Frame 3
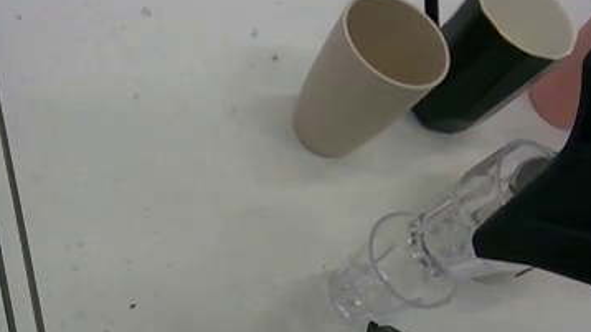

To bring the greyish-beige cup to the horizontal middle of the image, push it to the left.
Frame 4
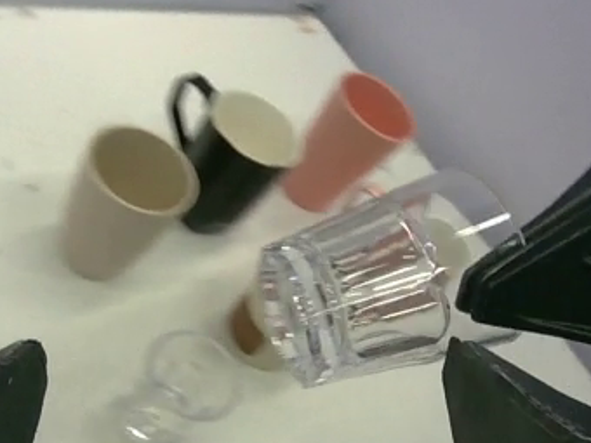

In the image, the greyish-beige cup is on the left.
